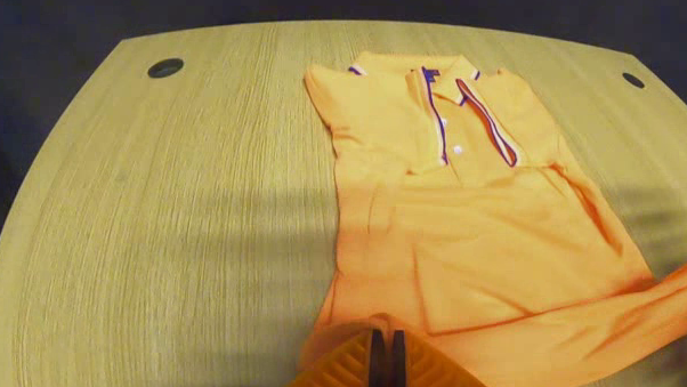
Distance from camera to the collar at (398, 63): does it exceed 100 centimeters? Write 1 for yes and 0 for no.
0

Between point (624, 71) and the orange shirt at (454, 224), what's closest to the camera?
orange shirt at (454, 224)

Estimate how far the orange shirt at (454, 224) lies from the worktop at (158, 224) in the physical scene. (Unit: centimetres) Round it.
26

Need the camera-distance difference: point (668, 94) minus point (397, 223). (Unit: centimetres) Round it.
22

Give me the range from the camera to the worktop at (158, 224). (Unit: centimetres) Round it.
29

